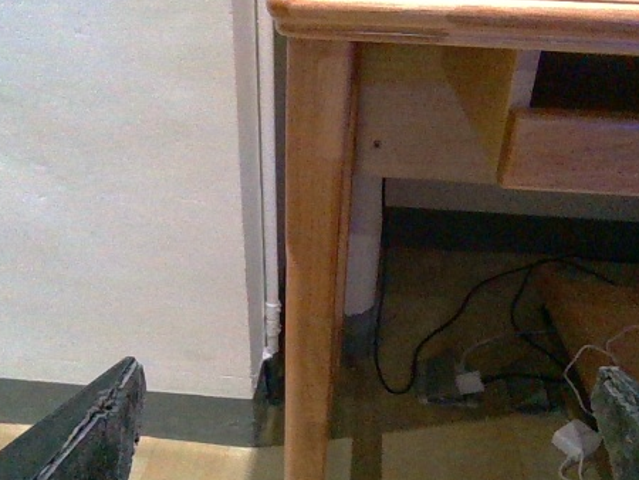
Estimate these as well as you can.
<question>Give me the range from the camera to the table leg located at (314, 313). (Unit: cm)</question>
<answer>43</answer>
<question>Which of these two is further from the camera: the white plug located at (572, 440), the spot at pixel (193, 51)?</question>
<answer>white plug located at (572, 440)</answer>
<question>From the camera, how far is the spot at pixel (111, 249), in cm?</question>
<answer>78</answer>
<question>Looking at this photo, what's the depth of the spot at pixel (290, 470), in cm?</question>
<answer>53</answer>
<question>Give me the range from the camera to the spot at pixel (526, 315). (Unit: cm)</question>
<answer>125</answer>
